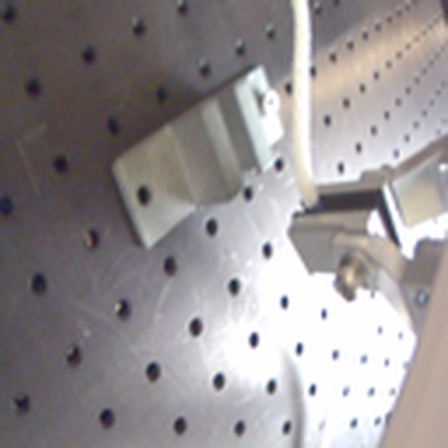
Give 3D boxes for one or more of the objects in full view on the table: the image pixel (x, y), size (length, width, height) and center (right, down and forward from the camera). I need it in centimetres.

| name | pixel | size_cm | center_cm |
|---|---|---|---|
| gray metal bracket | [204, 155] | [8.6, 2.9, 2.8] | [0.0, -2.6, 15.1] |

